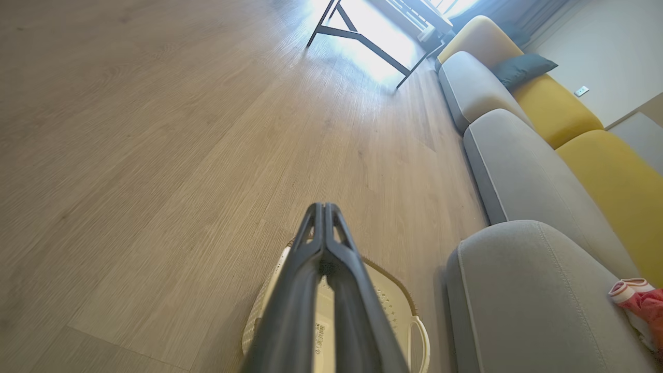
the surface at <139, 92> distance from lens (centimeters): 63.3
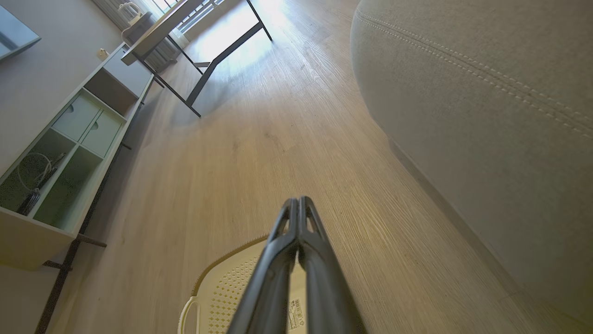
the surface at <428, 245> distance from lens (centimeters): 44.1
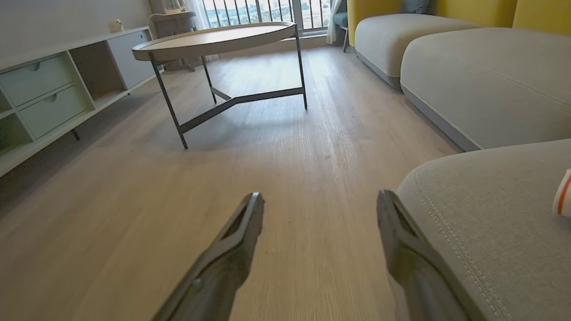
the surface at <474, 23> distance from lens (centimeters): 144.1
